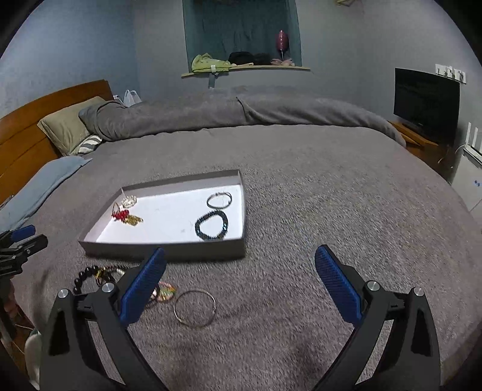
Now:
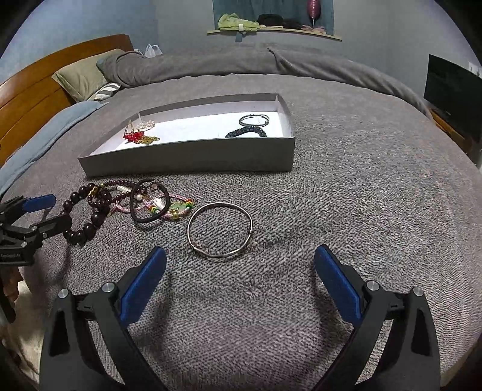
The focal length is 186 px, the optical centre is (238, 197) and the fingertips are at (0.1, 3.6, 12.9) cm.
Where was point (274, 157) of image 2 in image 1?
[229, 251]
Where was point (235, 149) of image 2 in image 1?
[200, 248]
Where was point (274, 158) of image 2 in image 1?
[230, 251]
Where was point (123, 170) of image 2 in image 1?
[118, 256]
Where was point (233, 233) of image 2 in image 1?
[203, 310]
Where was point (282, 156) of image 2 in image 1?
[235, 250]
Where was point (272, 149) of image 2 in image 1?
[227, 247]
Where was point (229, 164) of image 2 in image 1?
[197, 256]
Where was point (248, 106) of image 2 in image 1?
[215, 182]
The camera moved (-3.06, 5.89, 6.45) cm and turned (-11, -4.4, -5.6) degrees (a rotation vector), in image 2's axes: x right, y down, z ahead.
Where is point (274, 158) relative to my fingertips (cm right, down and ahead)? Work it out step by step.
In image 1: (230, 251)
Lens distortion: too large to triangulate
Depth ≈ 16.5 cm
Right of the camera ≈ 3.3 cm
Down from the camera ≈ -3.6 cm
From the fingertips = (right, down, depth) − fingertips = (3.3, -3.6, 16.5) − (0.1, 3.6, 12.9) = (3.2, -7.2, 3.6) cm
Between the fingers? no
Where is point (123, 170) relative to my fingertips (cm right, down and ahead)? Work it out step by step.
In image 1: (118, 256)
Lens distortion: too large to triangulate
Depth ≈ 19.3 cm
Right of the camera ≈ -14.0 cm
Down from the camera ≈ -3.3 cm
From the fingertips = (right, down, depth) − fingertips = (-14.0, -3.3, 19.3) − (0.1, 3.6, 12.9) = (-14.1, -6.9, 6.4) cm
Between the fingers? no
